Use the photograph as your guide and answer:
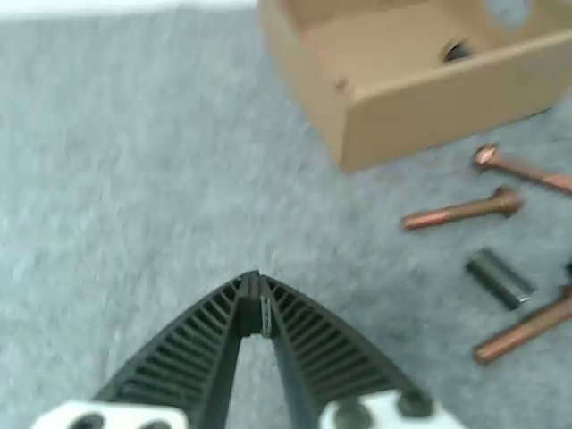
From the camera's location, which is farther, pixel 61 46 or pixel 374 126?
pixel 61 46

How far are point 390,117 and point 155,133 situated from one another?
7.06 inches

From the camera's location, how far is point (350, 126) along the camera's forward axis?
9.78 inches

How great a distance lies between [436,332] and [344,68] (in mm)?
235

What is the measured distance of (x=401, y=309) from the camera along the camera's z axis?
0.755 feet

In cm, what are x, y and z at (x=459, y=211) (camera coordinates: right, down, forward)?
(11.1, -0.2, 25.6)

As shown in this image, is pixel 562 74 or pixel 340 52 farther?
pixel 340 52

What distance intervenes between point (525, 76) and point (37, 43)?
0.429 metres

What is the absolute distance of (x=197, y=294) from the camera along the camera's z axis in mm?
239

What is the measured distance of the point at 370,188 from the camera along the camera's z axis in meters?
0.281

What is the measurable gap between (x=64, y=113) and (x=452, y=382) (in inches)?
13.42

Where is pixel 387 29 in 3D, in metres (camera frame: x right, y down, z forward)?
(0.098, -0.177, 0.386)

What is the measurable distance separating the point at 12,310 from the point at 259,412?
157 millimetres

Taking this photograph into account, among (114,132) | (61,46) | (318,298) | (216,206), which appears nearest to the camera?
(318,298)

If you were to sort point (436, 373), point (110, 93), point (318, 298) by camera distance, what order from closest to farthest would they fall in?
point (436, 373) < point (318, 298) < point (110, 93)

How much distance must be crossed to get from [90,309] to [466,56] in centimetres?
33.5

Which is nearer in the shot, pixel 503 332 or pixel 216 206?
pixel 503 332

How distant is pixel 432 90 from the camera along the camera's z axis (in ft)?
0.809

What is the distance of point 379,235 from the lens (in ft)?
0.847

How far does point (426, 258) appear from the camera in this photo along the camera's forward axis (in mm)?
248

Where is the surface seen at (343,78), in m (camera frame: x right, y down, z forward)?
(0.051, -0.117, 0.346)

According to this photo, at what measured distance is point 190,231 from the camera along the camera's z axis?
26.5 centimetres

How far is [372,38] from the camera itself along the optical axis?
0.378 m
